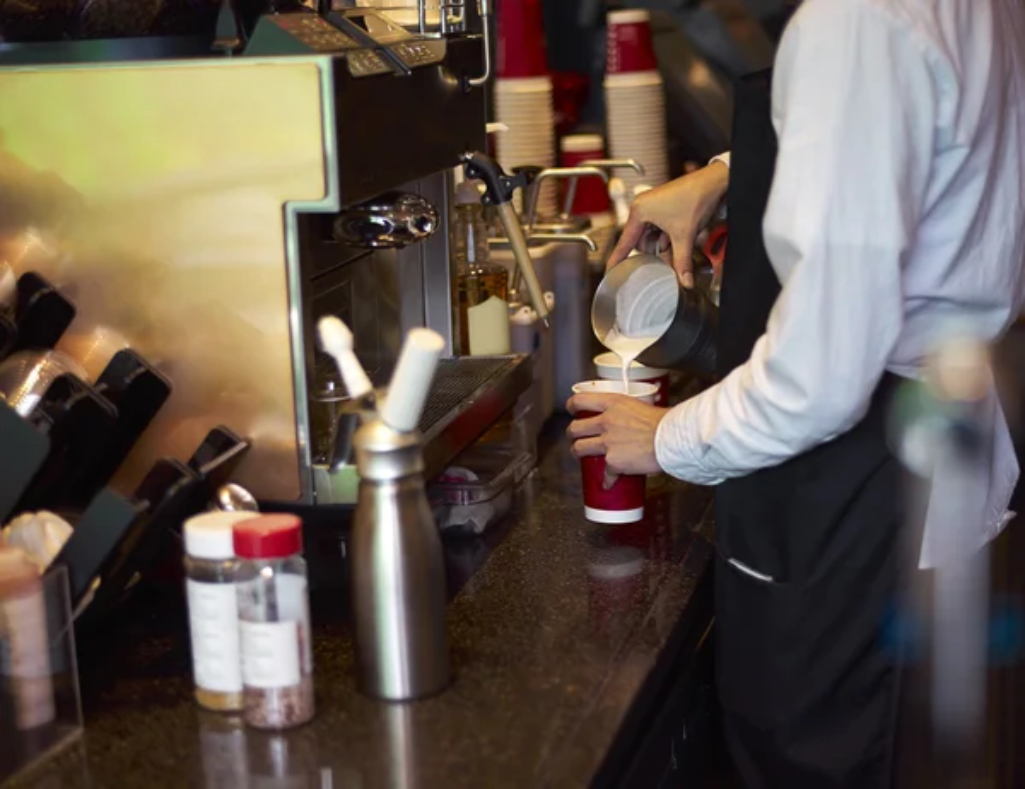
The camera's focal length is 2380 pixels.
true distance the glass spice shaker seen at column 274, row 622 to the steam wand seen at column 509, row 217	0.6 meters
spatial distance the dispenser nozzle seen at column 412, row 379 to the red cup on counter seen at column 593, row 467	0.4 meters
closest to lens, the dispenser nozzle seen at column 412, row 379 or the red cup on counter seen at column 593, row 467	The dispenser nozzle
